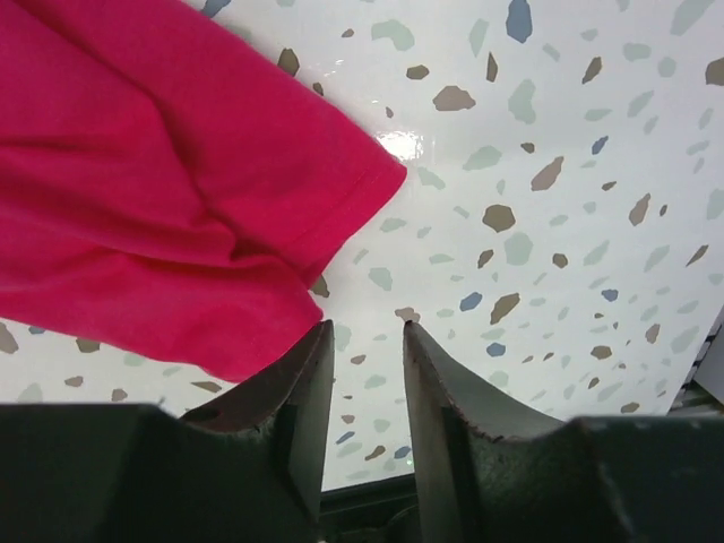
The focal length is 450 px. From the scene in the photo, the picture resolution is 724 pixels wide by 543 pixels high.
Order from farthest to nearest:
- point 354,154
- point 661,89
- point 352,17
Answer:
point 661,89 → point 354,154 → point 352,17

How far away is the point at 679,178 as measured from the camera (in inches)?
10.38

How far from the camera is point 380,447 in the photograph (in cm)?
34.0

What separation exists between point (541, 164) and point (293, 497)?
220 mm

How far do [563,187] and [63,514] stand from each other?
0.867 ft

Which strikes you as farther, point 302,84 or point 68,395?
point 68,395

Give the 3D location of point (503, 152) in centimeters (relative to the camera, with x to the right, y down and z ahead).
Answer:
(6.9, -6.6, 23.0)

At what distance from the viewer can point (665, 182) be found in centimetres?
26.3

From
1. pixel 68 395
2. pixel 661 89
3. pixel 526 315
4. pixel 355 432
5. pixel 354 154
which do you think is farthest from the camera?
pixel 355 432

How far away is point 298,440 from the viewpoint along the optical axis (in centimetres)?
7.4

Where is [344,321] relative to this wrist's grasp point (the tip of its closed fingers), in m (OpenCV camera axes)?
(-0.015, 0.008, 0.118)

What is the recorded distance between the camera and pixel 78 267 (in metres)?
0.207

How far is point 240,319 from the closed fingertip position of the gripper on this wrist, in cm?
9.3

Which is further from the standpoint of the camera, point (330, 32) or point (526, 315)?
point (526, 315)

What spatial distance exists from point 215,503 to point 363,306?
219 millimetres

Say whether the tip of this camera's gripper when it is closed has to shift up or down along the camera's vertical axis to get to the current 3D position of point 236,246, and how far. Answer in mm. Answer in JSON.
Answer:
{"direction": "up", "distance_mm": 34}

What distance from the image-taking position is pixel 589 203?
0.259 meters

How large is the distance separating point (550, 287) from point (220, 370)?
20.8 cm

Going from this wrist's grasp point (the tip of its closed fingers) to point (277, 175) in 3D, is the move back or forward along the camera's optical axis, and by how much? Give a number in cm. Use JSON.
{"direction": "forward", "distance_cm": 5.3}

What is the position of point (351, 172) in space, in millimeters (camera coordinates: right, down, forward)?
(-9, -50, 209)

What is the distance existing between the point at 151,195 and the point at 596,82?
0.723 feet

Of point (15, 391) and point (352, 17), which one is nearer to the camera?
point (352, 17)

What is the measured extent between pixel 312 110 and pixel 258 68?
2.7 cm

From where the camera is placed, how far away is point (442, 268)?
26.2 centimetres

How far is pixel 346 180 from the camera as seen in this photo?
21.0 cm

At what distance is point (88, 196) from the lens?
0.616 ft

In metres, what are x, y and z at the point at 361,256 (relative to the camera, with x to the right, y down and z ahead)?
(-0.005, -0.012, 0.246)
